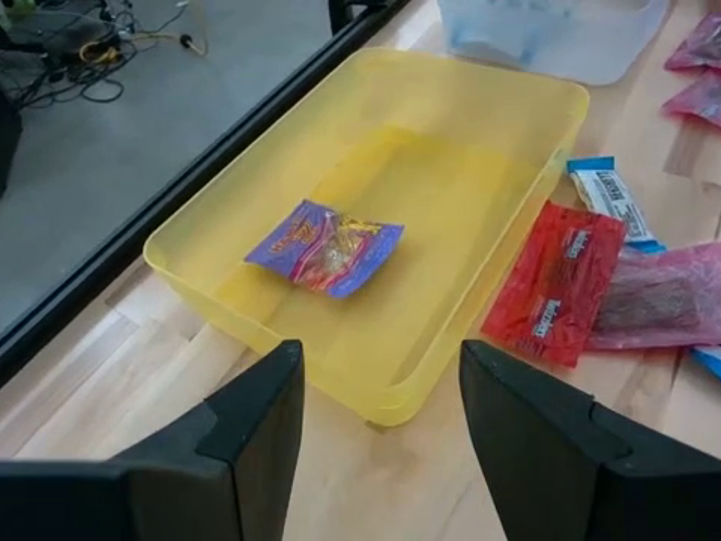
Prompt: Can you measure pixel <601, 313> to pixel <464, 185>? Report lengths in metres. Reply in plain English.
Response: Measured point to point, pixel <601, 313> and pixel <464, 185> are 0.141 m apart.

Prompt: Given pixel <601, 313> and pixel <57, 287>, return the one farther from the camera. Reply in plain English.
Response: Checking pixel <601, 313> against pixel <57, 287>, the farther from the camera turns out to be pixel <57, 287>.

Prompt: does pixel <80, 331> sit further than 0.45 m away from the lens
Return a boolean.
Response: False

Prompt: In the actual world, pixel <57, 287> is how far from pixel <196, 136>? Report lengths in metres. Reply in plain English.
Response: Straight-line distance, pixel <57, 287> to pixel <196, 136>: 1.769 m.

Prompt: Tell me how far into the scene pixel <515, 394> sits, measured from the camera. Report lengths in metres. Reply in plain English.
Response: Measured from the camera, pixel <515, 394> is 0.080 m away.

